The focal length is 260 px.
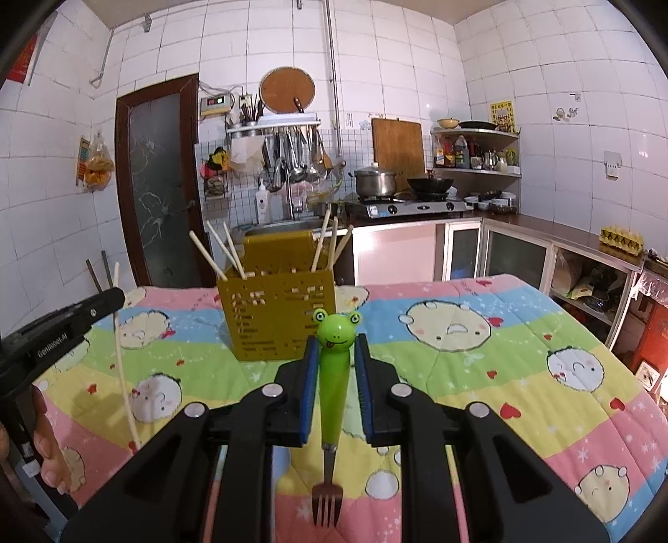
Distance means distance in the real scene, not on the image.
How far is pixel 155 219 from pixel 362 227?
136.7 cm

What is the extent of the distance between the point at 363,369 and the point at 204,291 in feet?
1.903

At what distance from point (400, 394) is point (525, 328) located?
15.00 inches

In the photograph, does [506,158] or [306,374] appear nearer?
[306,374]

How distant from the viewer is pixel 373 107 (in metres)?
1.574

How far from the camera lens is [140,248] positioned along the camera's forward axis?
1417mm

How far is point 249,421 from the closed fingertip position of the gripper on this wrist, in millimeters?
71

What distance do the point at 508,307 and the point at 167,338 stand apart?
2.064 ft

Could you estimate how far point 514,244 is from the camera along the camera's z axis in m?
1.235

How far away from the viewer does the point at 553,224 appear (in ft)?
4.091

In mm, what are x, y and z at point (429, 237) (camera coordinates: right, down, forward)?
(556, -219, 1436)

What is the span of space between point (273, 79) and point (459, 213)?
4.918 feet

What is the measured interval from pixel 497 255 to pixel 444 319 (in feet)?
4.346

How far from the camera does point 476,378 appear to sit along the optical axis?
0.264 metres

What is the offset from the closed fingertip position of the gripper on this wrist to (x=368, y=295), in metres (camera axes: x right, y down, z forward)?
(0.065, 0.005, 0.369)

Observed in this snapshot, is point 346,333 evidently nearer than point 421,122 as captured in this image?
Yes

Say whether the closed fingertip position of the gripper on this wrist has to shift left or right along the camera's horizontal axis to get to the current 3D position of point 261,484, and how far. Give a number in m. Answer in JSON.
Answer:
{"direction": "left", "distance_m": 0.018}

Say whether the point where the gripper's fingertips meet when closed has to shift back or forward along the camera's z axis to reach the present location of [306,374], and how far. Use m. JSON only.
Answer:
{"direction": "back", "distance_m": 0.037}

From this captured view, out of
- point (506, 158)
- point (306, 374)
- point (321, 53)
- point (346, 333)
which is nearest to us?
point (306, 374)

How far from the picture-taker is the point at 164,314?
470 millimetres

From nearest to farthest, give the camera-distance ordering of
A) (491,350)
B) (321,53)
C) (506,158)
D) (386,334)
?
1. (491,350)
2. (386,334)
3. (321,53)
4. (506,158)

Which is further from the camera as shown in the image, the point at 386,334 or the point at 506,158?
the point at 506,158

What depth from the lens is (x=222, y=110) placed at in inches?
49.78

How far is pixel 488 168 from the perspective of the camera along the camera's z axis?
1564 millimetres

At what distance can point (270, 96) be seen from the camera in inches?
52.79

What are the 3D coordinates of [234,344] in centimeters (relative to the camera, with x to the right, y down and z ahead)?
(-14.3, 10.0, 34.0)

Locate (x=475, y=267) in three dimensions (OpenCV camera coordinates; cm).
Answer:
(95.0, -4.9, 156.1)
